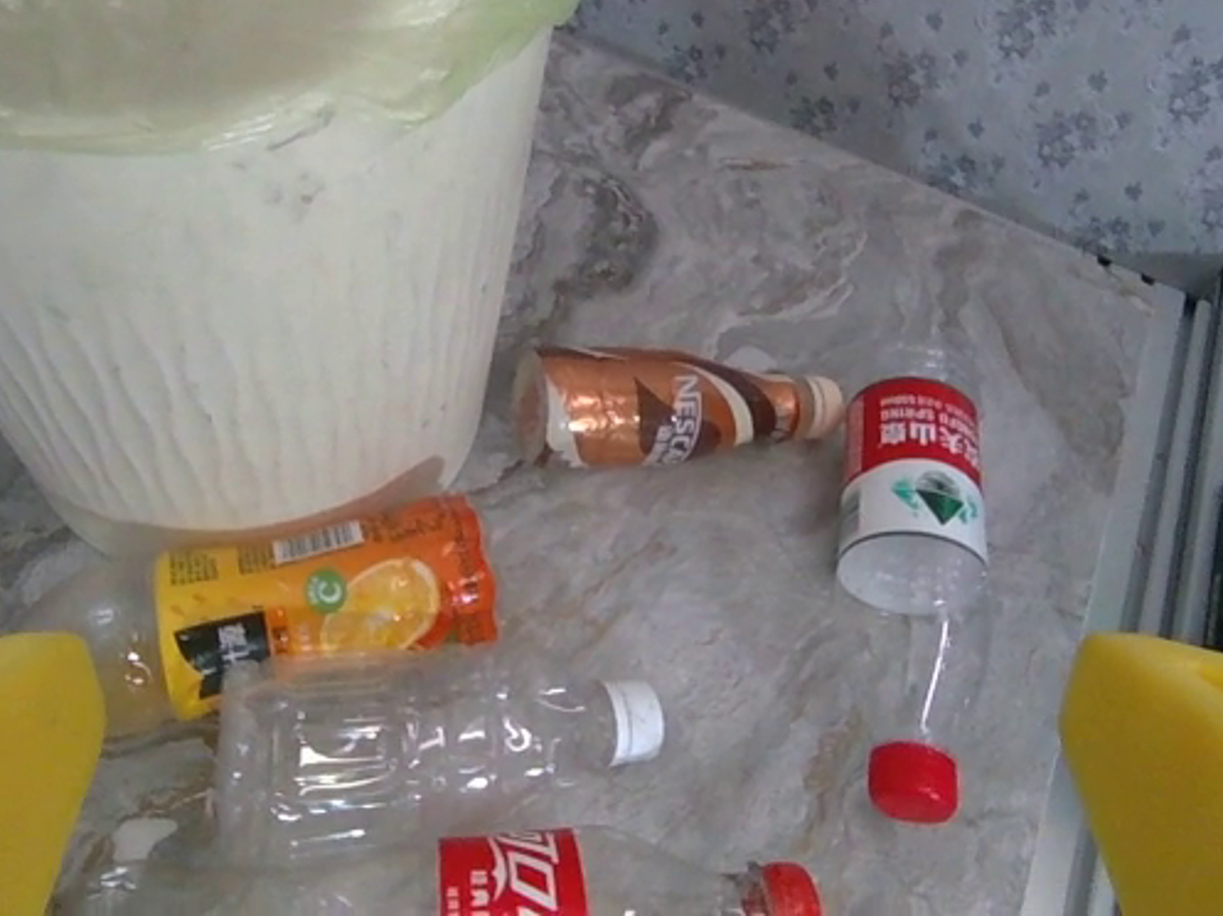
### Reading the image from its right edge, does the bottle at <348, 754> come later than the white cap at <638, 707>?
yes

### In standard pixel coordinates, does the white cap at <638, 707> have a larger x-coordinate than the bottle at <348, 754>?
yes

